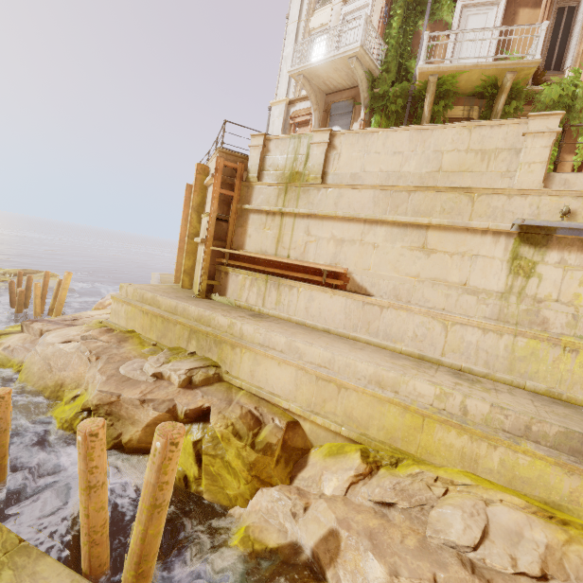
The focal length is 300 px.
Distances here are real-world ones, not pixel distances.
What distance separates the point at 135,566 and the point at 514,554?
16.2 ft

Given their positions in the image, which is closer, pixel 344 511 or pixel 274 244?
pixel 344 511

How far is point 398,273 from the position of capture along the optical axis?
7.79 metres

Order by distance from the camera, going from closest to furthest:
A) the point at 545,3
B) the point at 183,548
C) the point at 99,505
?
the point at 99,505, the point at 183,548, the point at 545,3

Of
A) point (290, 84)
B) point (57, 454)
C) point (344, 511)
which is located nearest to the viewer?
point (344, 511)

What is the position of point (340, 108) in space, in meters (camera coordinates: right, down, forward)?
(2.22, -8.33, 13.76)

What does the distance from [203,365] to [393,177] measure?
7005 mm

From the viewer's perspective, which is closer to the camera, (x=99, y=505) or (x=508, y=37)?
(x=99, y=505)

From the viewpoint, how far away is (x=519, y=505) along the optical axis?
4.41 m

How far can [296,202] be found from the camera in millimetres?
9295

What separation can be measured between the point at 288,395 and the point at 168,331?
4346 millimetres

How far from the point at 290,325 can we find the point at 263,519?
445cm

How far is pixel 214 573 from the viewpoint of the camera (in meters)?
4.98

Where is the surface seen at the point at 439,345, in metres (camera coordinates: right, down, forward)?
(3.49, 1.28, 7.12)

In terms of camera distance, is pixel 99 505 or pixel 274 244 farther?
pixel 274 244

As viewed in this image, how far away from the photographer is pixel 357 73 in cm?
1166

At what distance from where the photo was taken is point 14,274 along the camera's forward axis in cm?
2211

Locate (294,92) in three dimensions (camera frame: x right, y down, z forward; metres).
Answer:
(0.17, -10.18, 15.46)

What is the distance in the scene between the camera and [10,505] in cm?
597

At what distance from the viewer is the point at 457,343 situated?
6926mm

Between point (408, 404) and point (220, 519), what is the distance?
432 cm

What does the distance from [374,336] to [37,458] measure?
8.67 meters

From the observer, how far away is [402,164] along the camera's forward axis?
25.7ft
